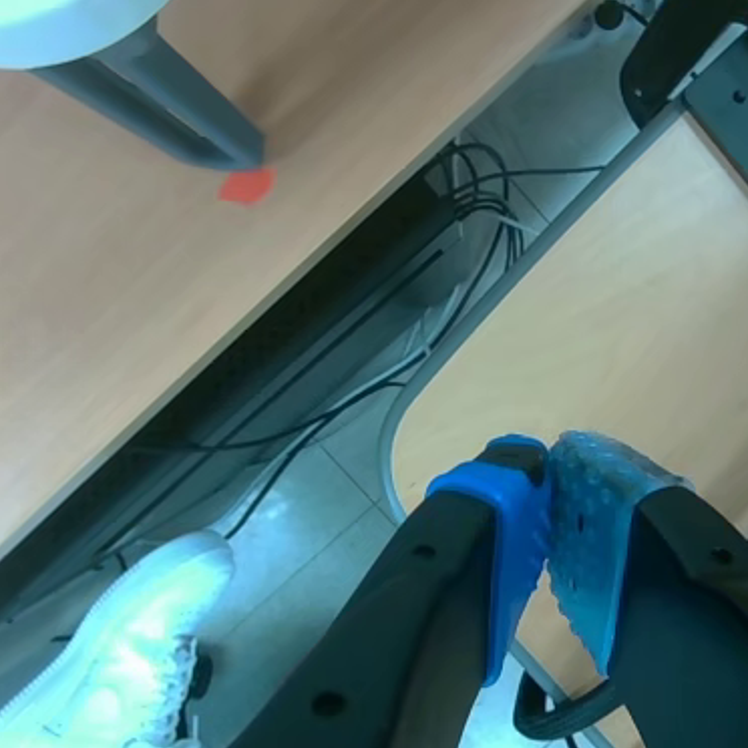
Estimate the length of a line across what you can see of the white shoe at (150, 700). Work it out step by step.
True size ≈ 15.0 cm
Edge pixels: (75, 634), (198, 743)
Size in pixels = sqrt((198 - 75)^2 + (743 - 634)^2) = 164 px
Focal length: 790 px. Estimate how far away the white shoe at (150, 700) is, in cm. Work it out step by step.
Distance from the camera = focal length * true size / size in pixels = 790 * 15.0 / 164 = 72.3 cm
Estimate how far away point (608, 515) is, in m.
0.111
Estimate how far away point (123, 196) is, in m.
0.404
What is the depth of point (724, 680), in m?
0.083
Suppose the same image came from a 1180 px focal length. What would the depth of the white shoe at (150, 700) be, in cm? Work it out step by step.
Distance from the camera = focal length * true size / size in pixels = 1180 * 15.0 / 164 = 107.9 cm
